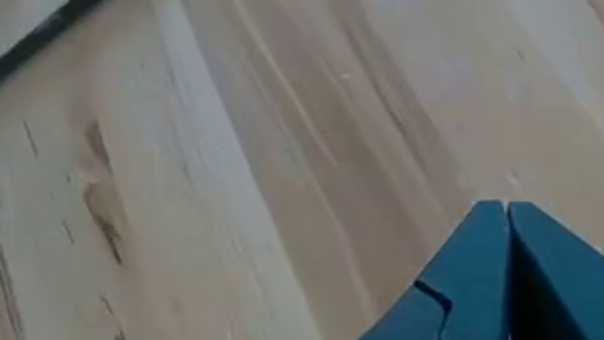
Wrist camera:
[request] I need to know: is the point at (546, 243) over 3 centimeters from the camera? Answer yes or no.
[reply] Yes.
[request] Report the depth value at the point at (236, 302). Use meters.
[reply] I'd say 0.194 meters.
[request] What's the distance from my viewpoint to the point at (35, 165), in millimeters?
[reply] The camera is 250 millimeters from the point at (35, 165).
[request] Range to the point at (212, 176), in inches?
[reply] Roughly 8.2 inches.
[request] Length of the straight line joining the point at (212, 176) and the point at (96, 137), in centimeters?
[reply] Just about 5.2 centimeters.
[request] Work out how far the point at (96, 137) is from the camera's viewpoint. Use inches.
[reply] It's roughly 9.4 inches from the lens.
